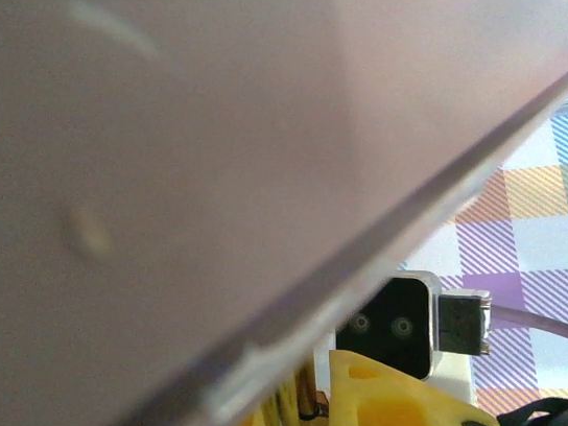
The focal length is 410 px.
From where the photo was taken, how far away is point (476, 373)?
0.616 m

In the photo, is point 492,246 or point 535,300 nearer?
point 535,300

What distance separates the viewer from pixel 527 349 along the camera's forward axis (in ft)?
1.985

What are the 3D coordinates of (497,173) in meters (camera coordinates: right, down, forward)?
(0.368, -0.068, 0.692)

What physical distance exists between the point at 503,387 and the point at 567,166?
375 mm

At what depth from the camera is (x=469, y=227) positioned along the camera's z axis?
682mm

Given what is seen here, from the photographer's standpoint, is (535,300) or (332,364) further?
(535,300)

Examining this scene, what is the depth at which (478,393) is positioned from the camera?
608 mm

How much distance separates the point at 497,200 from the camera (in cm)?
68.0

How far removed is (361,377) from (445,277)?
2.128 feet

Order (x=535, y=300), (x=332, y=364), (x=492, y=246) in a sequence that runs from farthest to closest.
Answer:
(x=492, y=246) → (x=535, y=300) → (x=332, y=364)

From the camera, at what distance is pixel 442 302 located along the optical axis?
16.5cm

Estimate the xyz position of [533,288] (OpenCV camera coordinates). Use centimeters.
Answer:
(39.3, 11.9, 62.7)

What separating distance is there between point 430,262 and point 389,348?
554 millimetres

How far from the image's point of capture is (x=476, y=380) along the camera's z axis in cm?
61.4

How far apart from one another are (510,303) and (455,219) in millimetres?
158

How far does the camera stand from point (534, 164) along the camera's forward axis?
67.8cm

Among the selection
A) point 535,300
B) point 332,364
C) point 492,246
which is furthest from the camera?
point 492,246

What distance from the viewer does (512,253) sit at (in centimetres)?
65.1

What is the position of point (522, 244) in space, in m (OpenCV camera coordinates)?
(0.388, 0.052, 0.649)

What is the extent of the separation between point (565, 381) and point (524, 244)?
8.27 inches
